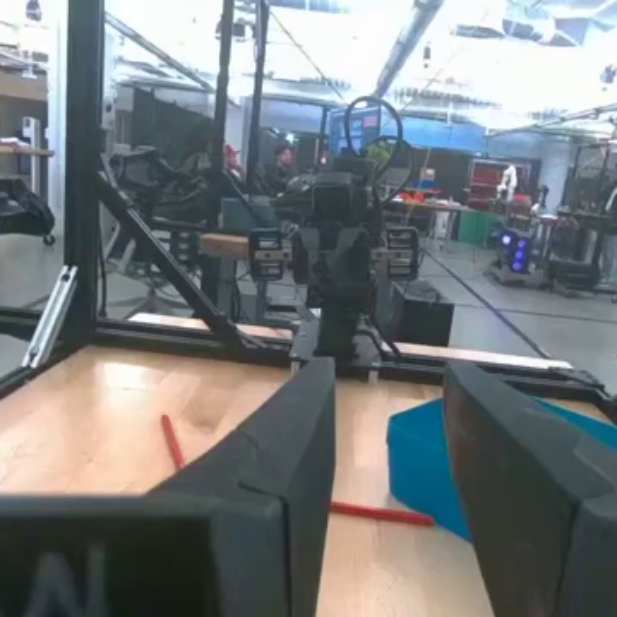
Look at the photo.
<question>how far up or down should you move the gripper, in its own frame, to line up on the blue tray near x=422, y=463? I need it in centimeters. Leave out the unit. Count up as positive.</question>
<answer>-22.4</answer>
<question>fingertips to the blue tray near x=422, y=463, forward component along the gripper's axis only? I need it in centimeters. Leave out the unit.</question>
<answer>28.5</answer>
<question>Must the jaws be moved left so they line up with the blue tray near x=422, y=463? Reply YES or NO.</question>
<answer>NO</answer>
